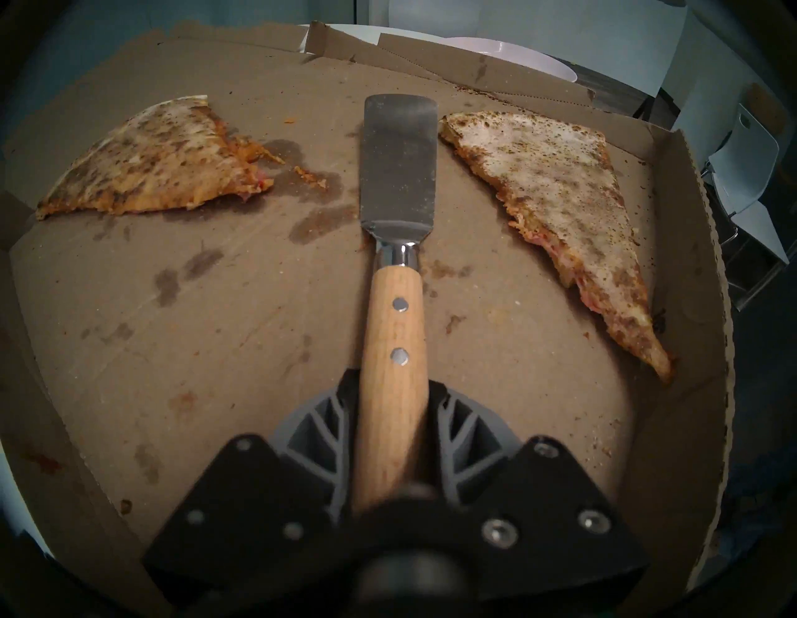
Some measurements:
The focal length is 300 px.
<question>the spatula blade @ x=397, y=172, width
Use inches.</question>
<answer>1.7</answer>
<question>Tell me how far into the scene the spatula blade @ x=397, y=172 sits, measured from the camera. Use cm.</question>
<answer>16.3</answer>
